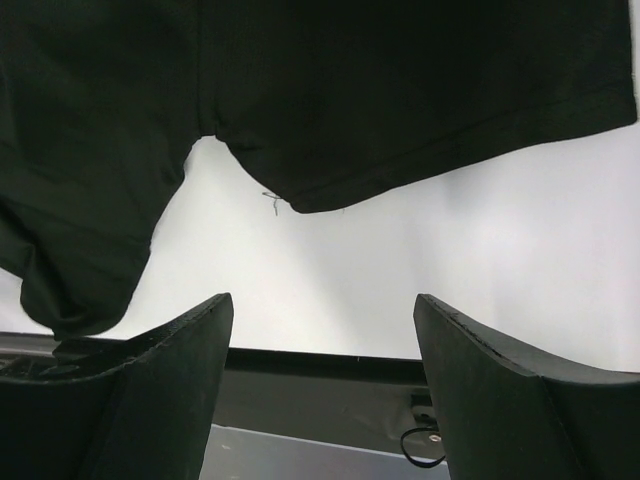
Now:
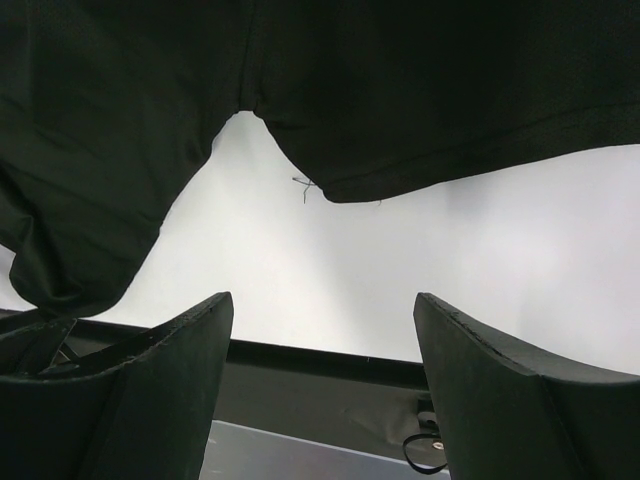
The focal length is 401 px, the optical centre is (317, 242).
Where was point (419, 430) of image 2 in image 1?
[415, 424]
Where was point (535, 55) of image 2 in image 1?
[461, 65]
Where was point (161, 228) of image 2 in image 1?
[151, 247]
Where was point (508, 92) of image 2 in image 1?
[443, 100]
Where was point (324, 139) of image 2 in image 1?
[282, 156]
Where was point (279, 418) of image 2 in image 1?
[284, 420]
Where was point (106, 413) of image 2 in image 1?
on the gripper
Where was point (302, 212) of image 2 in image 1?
[277, 223]
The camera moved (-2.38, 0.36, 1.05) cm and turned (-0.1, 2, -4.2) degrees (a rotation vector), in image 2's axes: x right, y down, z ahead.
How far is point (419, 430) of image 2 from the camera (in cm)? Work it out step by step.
In image 1: (415, 424)
Lens distortion: small
Without the rotation = (415, 424) rotated by (0.1, -2, 4.2) degrees = (387, 428)
Shift in x = 387 - 419 = -32 px
Pixels from centre = 387 - 317 = 70 px
Depth = (focal length · move right - pixels from centre · move ahead) / shift = (401 · (-2.38) - 70 · 1.05) / (-32) = (-954.38 - 73.5) / (-32) = -1027.88 / (-32) = 32.1 cm
